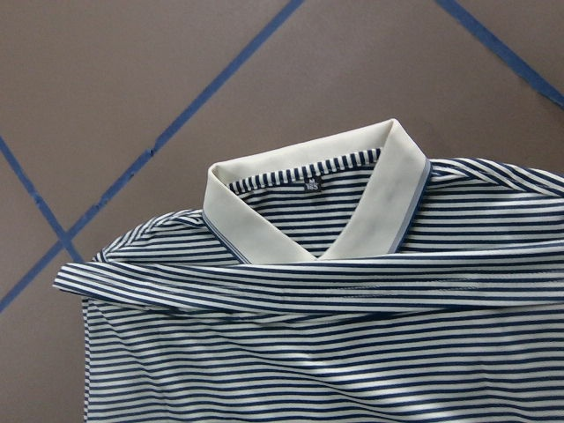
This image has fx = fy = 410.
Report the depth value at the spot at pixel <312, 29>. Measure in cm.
34.7 cm, roughly.
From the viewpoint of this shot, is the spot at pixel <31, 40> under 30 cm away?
No
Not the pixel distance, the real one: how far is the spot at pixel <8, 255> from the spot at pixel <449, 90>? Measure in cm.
Roughly 44.9 cm.
